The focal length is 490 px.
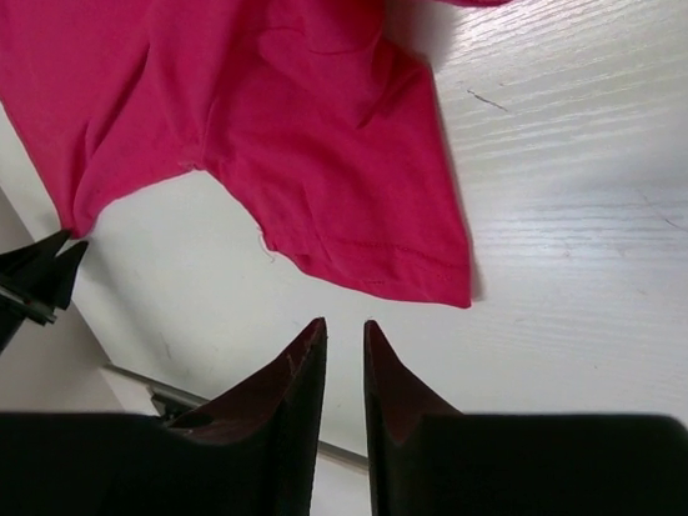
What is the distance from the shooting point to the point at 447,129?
201 mm

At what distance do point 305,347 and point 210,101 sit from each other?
0.172 metres

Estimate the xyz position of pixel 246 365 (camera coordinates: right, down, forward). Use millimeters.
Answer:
(-89, 98, 450)

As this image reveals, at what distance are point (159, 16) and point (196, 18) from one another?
1.10 inches

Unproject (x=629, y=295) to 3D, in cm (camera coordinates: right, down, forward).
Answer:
(11.1, 1.4, 18.4)

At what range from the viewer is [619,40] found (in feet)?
0.483

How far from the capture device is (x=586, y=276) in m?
0.192

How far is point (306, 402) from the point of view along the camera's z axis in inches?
3.90

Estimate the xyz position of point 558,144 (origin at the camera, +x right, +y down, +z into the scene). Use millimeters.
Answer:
(78, -41, 175)

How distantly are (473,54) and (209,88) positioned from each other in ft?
0.417

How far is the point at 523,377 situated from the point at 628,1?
0.168m

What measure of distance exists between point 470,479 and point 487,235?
19.3cm

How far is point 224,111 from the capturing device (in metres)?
0.253

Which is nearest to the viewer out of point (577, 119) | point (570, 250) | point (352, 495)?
point (577, 119)

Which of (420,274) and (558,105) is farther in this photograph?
(420,274)

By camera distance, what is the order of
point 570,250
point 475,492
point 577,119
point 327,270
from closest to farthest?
point 475,492 → point 577,119 → point 570,250 → point 327,270

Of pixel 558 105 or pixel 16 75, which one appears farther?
pixel 16 75

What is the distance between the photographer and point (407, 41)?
0.634ft

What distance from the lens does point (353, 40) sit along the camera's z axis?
17.0cm

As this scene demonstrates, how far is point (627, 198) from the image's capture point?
168mm

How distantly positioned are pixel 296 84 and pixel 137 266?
0.346 meters

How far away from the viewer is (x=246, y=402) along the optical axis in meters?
0.085

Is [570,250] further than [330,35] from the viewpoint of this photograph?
Yes
